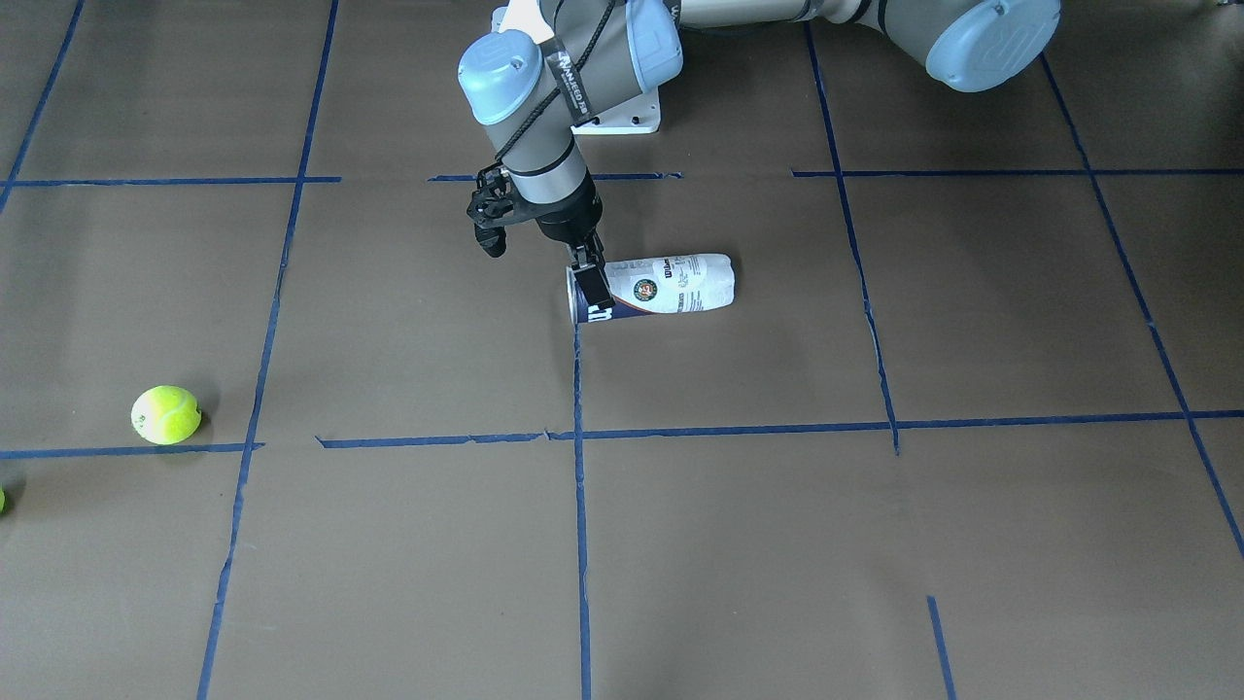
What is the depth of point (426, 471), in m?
0.806
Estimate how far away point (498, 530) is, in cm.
78.2
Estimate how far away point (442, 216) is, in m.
0.955
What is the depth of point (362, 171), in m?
0.977
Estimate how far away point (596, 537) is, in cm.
78.2
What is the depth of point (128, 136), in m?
0.988
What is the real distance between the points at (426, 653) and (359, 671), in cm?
7.1
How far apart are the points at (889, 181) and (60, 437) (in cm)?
115.7
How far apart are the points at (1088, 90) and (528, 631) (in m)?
1.213
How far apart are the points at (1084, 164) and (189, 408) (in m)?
1.312
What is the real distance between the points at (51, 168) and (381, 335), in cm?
56.2
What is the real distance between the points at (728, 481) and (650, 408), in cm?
13.1
